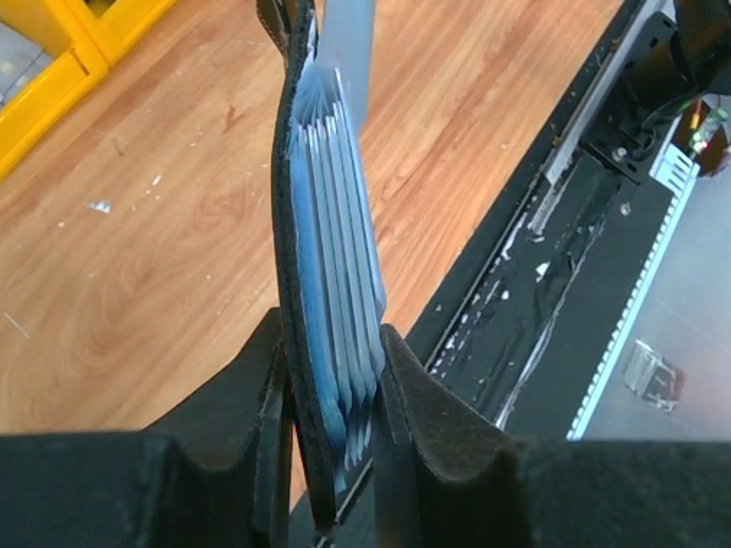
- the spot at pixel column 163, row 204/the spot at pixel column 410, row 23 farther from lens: The spot at pixel column 410, row 23
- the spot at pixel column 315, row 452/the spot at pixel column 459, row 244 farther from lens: The spot at pixel column 459, row 244
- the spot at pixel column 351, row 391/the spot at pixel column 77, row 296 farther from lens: The spot at pixel column 77, row 296
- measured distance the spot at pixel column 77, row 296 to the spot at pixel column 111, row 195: 73 mm
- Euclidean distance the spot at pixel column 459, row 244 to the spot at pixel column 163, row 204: 227 mm
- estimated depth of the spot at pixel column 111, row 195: 419 mm
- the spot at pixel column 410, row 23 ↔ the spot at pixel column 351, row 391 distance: 489 mm
